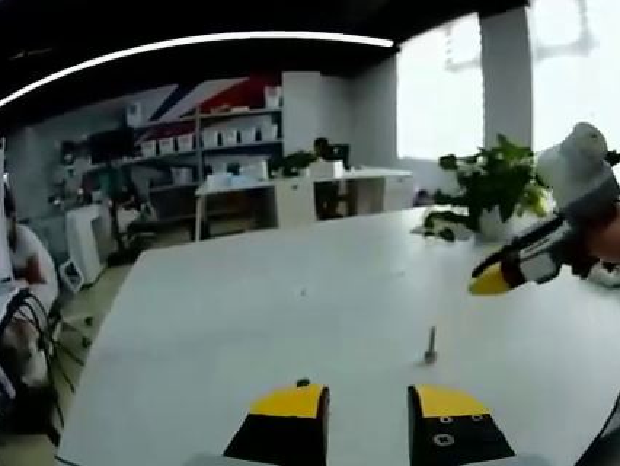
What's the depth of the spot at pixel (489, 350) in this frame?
40.3 centimeters.
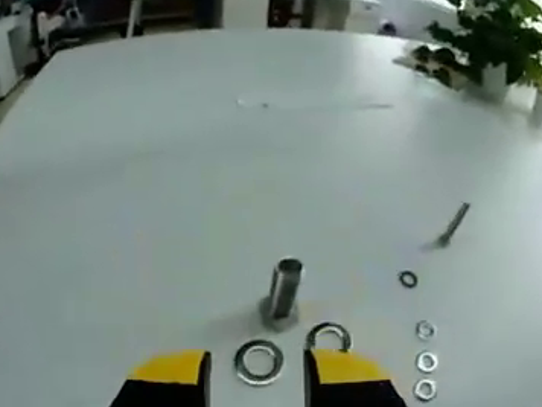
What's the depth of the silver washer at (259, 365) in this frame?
20.9 centimeters.
